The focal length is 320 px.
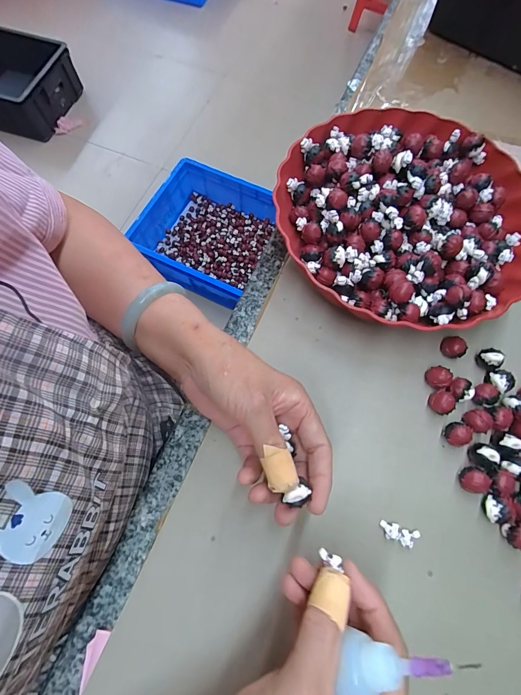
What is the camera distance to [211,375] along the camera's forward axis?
216mm

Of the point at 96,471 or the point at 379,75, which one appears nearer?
the point at 96,471

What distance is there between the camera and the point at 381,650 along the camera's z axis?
6.06 inches

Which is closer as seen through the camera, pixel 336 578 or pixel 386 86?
pixel 336 578

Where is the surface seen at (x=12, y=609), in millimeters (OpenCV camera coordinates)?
(-113, 119, 148)

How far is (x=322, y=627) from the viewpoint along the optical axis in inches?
6.42

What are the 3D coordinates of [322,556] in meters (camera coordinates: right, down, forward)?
(0.038, 0.126, 0.195)

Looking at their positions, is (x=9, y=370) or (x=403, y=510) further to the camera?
(x=403, y=510)

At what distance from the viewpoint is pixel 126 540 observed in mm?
258

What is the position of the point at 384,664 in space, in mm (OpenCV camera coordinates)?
(57, 146, 149)

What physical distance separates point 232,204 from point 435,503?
1.199m

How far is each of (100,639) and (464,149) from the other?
537 millimetres

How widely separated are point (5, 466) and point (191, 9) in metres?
2.498

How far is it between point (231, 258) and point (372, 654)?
106.6 centimetres

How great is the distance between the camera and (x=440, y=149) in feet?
1.103

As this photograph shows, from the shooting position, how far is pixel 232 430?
25.3 cm

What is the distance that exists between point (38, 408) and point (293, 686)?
179mm

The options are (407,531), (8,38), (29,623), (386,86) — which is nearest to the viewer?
(29,623)

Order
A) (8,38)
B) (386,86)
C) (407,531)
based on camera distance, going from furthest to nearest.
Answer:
(8,38), (386,86), (407,531)

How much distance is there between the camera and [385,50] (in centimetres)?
44.9

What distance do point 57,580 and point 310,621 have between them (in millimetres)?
131

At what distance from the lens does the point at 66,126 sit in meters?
1.397

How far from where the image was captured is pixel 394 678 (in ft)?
0.477
